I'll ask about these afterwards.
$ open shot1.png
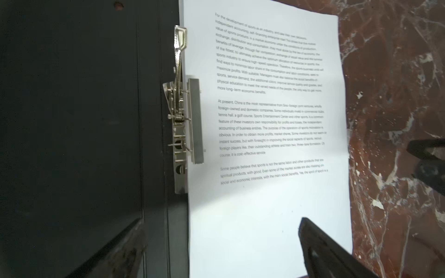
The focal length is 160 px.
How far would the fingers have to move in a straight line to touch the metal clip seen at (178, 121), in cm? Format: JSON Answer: {"estimate_cm": 9.6}
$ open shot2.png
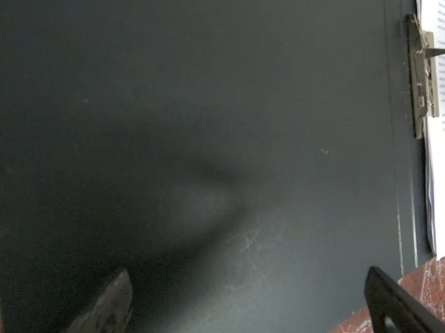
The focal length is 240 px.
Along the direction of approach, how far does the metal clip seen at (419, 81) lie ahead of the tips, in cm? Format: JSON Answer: {"estimate_cm": 14.4}
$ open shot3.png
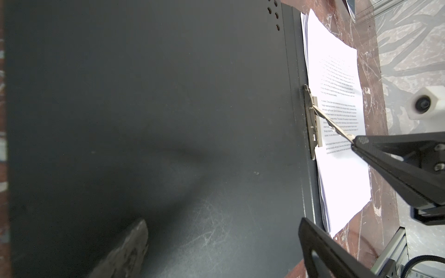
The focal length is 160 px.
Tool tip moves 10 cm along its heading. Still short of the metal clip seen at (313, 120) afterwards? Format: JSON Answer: {"estimate": true}
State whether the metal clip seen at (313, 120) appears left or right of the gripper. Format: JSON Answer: {"estimate": "right"}
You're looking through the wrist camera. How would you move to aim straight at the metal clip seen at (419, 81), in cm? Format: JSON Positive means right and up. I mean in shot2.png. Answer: {"right_cm": 15.2, "up_cm": 4.2}
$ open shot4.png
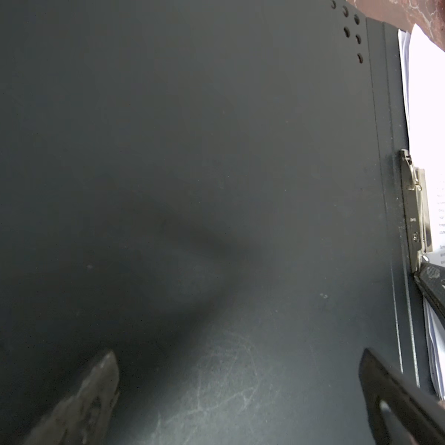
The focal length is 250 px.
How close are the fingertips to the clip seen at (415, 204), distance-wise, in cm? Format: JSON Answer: {"estimate_cm": 20.2}
